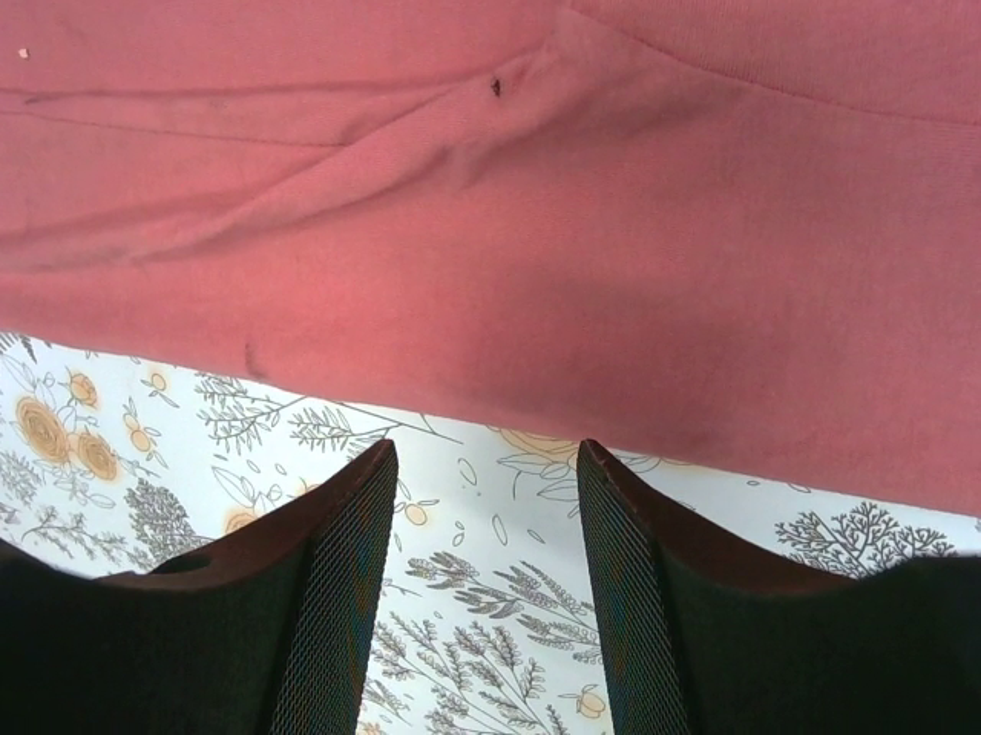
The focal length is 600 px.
How far should the hand move laterally to line up with the red cloth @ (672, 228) (cm)? Answer in JSON. Positive means right.
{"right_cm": 4.7}
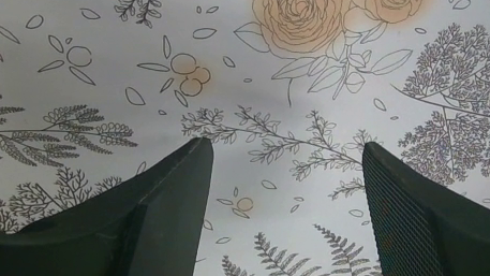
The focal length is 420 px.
How far should the hand move laterally to line up with the printed rose @ (301, 1) (cm)? Answer in JSON. Use signs: + is right.
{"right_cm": 0.7}
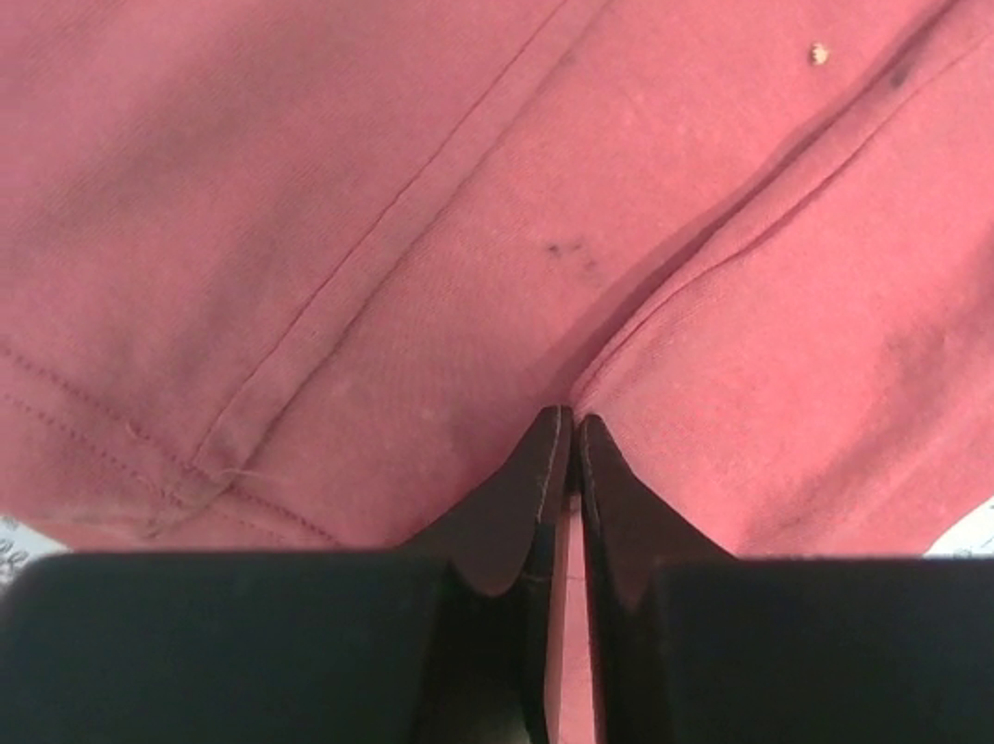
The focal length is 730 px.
How far should the hand move laterally to line up with the red cloth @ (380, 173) (cm)? Answer in JSON. Positive means right.
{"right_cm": -3.4}
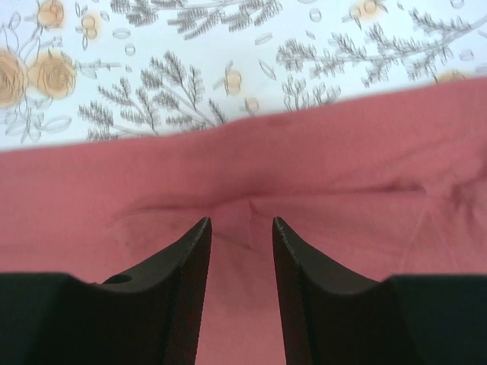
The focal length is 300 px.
How far should the hand move laterally to line up with the printed rose @ (14, 80) (cm)? Answer in JSON. Positive means right.
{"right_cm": -15.4}
